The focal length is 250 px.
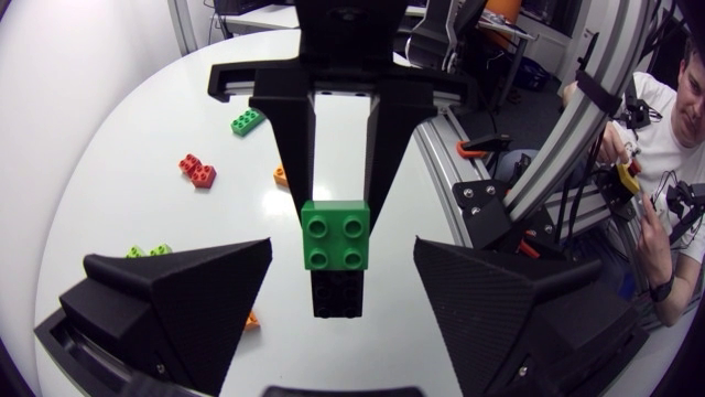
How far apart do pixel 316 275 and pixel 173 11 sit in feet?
3.300

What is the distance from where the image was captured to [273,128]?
11.9cm

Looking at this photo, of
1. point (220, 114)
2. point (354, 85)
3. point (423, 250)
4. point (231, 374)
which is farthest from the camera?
point (220, 114)

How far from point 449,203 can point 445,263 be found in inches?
10.58

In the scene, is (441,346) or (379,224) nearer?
(441,346)

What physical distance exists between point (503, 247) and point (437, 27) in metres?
0.335

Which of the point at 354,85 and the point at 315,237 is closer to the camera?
the point at 315,237

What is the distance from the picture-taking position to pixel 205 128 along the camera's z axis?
44.8cm

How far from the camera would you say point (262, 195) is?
1.152ft

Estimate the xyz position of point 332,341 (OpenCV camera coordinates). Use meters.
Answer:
(-0.009, 0.176, 0.232)

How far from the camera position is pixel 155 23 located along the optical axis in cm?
71.6

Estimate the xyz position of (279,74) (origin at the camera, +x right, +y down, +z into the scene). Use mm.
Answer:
(-31, -54, 118)

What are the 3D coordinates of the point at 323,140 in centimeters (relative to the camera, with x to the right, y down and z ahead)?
(-2.9, -6.5, 42.1)

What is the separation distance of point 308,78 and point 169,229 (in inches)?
13.11

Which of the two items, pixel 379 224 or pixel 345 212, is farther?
pixel 379 224

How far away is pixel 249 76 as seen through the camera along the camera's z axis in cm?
13.1

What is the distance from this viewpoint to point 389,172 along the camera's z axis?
0.412 ft

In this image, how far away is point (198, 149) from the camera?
41.1cm

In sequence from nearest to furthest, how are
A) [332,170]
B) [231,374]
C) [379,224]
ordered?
1. [231,374]
2. [379,224]
3. [332,170]

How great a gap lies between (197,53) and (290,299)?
2.921ft

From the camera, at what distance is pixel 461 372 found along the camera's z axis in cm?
5.4

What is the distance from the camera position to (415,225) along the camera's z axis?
1.056 ft

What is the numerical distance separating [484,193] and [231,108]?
1.631 ft
